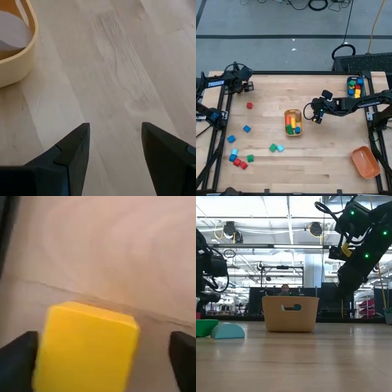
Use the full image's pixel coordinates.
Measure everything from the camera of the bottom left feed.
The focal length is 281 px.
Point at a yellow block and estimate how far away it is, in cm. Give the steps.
Pixel: (88, 356)
Edge pixels: (38, 341), (131, 367)
Apparent size = sqrt((131 - 38)**2 + (367 - 341)**2) = 97 px
Actual size ~ 3.1 cm
Distance = focal length * actual size / apparent size = 281 * 3.1 / 97 = 9.0 cm
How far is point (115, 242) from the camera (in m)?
0.11
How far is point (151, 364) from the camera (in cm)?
11.3
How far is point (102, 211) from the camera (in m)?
0.11
